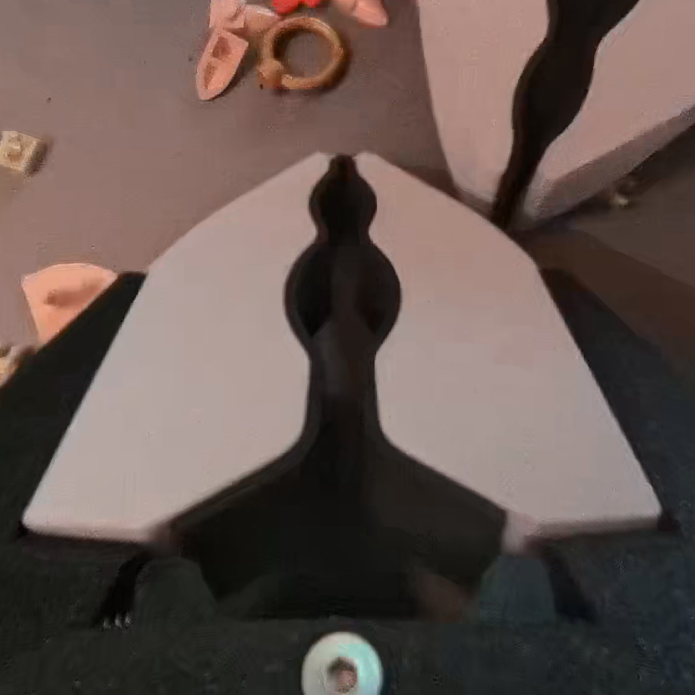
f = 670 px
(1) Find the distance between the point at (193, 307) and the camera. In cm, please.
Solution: 9.1 centimetres.
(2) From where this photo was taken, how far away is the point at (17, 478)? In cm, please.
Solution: 7.3 centimetres.
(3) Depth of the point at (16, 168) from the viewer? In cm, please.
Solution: 14.0 centimetres.
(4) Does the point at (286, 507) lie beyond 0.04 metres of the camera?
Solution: Yep.
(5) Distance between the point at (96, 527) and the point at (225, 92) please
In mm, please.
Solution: 106 millimetres.
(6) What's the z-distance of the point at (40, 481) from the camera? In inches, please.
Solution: 2.8 inches.
